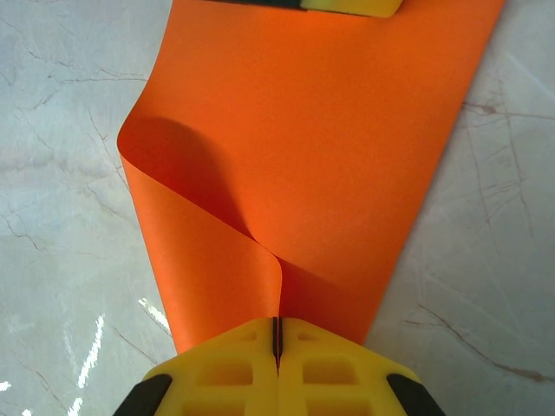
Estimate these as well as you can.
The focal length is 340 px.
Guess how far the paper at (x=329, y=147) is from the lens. 8.2 cm
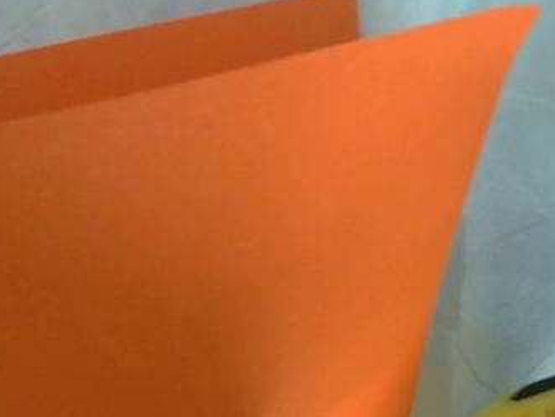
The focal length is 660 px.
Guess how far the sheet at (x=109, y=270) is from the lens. 7.7 cm
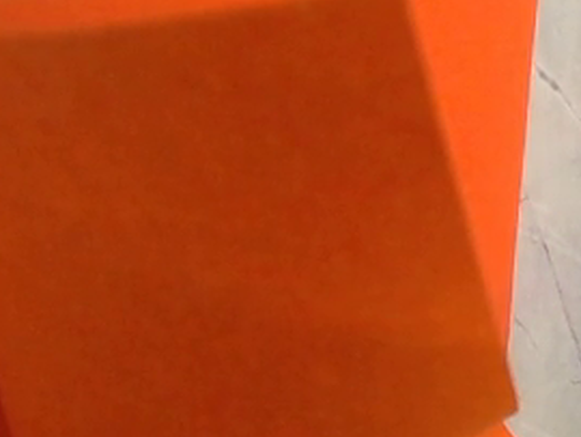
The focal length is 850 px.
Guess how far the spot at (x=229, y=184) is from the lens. 7.0 cm
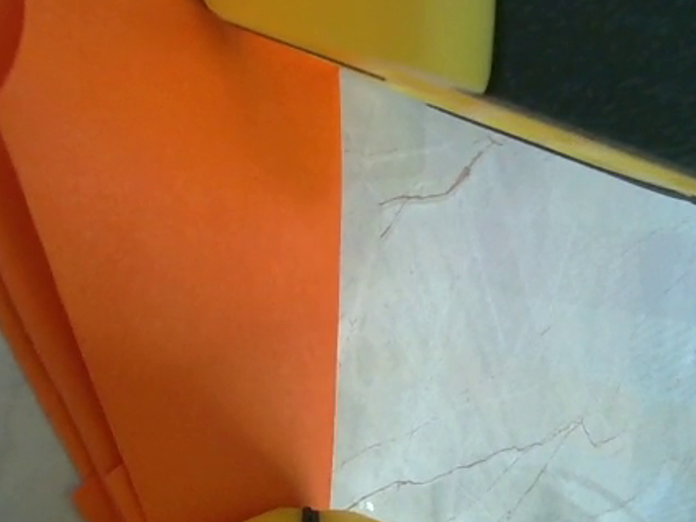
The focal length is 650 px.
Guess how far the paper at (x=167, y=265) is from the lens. 7.4 cm
